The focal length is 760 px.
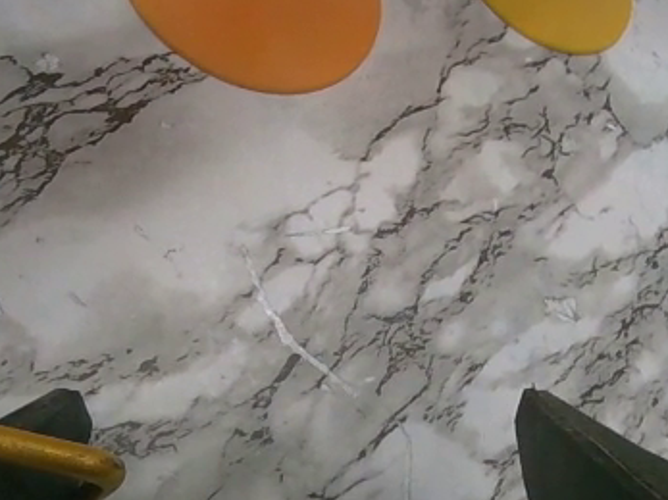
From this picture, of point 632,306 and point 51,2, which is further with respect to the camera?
point 632,306

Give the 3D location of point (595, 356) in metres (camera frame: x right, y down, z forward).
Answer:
(0.075, 0.030, 0.212)

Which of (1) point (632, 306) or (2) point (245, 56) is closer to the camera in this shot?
(2) point (245, 56)

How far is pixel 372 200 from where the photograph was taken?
7.94 inches

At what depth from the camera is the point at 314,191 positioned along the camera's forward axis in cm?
19.6

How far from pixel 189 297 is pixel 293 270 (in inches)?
1.07

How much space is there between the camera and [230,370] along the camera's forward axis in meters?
0.169

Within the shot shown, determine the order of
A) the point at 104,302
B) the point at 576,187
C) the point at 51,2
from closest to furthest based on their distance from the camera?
the point at 104,302 → the point at 51,2 → the point at 576,187

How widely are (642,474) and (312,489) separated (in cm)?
8.6

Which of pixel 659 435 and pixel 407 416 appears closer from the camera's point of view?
pixel 407 416

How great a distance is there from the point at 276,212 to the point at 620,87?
0.140 meters

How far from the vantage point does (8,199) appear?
16.4 cm

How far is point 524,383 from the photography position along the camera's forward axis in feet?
0.655

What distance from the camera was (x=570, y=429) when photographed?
4.64 inches

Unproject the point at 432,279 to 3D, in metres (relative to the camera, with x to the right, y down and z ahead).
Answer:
(0.026, 0.008, 0.200)

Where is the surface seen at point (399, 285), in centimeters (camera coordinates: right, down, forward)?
(1.7, 0.9, 19.5)

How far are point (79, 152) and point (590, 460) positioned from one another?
5.04 inches

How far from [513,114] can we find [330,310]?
0.308 ft

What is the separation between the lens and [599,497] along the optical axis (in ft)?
0.336

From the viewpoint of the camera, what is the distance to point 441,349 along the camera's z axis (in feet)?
0.634

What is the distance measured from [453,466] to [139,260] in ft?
0.294

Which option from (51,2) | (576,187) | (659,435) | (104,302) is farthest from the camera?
(576,187)

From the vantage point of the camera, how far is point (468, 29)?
24.1 cm
